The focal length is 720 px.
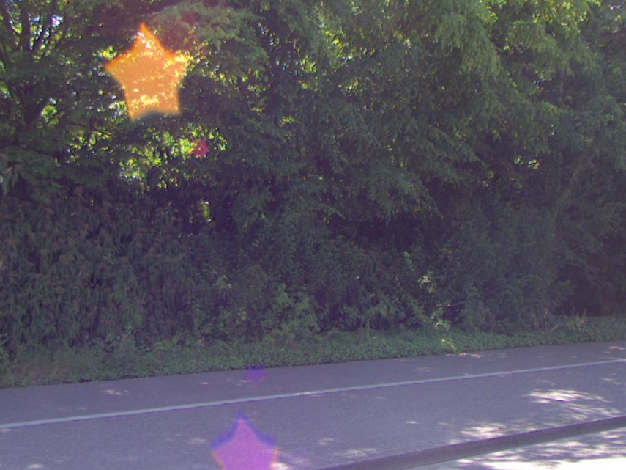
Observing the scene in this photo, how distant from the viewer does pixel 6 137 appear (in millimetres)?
12048

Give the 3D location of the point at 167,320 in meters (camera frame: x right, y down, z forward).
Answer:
(-2.36, 1.33, 11.39)

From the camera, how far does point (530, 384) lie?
957 centimetres

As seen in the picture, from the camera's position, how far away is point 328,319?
13662mm

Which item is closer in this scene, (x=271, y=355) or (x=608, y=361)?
(x=271, y=355)

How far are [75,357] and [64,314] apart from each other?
728 millimetres

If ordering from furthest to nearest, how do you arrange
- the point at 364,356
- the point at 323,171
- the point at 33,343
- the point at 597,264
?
1. the point at 597,264
2. the point at 323,171
3. the point at 364,356
4. the point at 33,343

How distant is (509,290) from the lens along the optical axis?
14881 millimetres

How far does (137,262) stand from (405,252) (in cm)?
574

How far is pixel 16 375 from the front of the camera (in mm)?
8629

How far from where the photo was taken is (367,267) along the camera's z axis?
14.0 metres

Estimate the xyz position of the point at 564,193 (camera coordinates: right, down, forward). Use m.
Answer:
(5.86, -0.93, 17.88)

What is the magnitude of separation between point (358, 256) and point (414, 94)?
10.1ft

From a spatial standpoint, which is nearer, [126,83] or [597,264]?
[126,83]

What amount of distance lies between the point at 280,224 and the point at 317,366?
2561 mm

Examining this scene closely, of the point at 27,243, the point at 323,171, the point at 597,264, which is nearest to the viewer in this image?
the point at 27,243

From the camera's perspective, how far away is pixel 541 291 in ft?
53.7

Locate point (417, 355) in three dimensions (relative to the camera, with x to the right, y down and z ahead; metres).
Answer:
(1.62, 1.84, 11.68)

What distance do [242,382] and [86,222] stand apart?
4.15m

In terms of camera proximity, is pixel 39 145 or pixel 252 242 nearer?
pixel 39 145

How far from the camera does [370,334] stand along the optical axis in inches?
482

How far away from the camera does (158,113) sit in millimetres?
10953

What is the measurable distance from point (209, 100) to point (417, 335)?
533 centimetres
